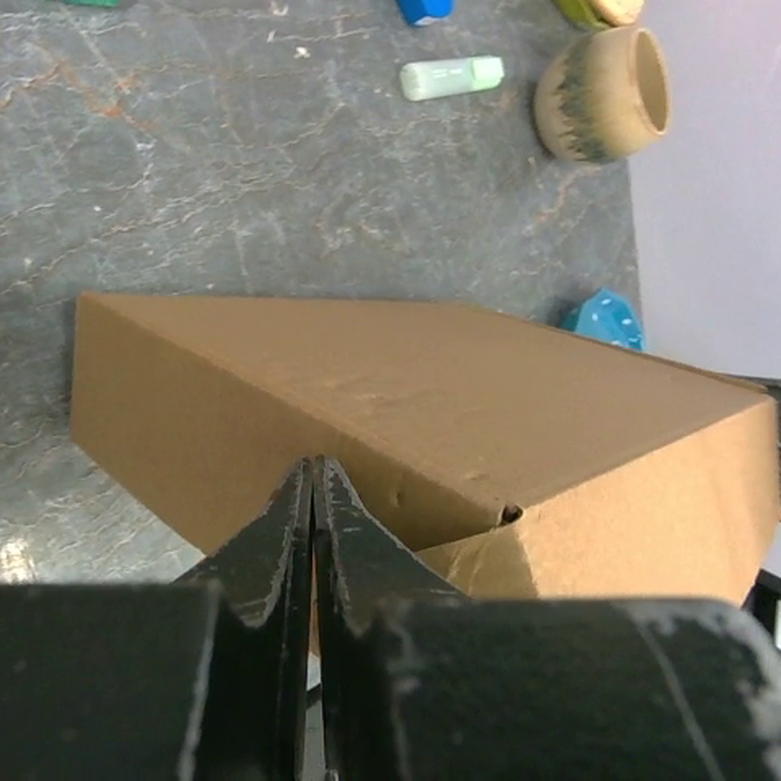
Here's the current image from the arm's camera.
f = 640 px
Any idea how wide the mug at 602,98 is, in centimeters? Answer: 12
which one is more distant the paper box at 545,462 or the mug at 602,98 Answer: mug
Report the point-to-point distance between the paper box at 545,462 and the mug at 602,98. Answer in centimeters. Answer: 45
